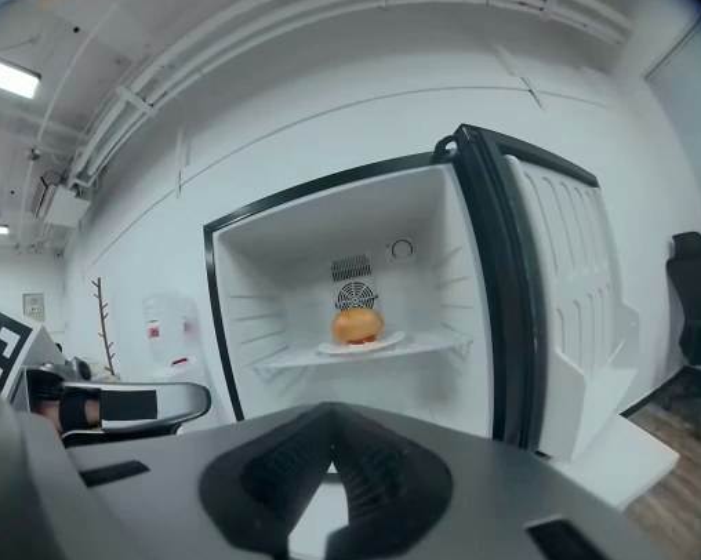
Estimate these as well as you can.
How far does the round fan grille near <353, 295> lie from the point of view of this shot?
0.468 m
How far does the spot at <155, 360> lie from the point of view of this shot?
0.937 m
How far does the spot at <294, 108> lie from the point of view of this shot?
1.090 m
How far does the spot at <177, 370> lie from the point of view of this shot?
0.920 m
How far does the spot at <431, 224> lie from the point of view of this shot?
0.365 m
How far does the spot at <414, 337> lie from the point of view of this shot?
0.375 m
